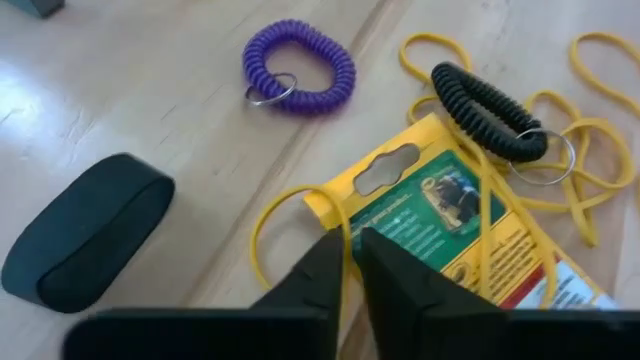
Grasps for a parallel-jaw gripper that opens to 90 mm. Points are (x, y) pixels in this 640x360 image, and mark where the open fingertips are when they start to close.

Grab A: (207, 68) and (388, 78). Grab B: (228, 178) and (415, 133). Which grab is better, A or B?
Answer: A

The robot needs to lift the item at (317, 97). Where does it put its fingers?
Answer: [[297, 5], [305, 149]]

